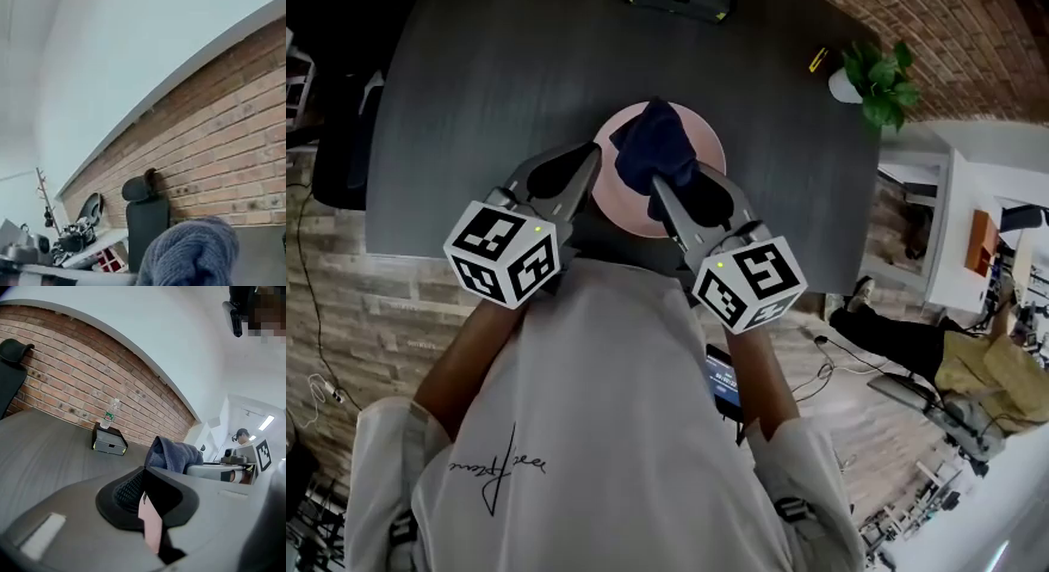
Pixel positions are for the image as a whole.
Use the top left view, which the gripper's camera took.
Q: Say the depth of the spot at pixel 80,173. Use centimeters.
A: 231.2cm
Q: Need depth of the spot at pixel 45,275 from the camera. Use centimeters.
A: 11.9cm
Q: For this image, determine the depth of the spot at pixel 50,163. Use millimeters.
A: 2756mm
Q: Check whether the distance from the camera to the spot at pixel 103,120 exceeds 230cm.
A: no
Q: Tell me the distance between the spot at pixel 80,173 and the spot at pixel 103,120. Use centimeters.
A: 130.2cm
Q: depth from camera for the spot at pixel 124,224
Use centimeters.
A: 156.5cm
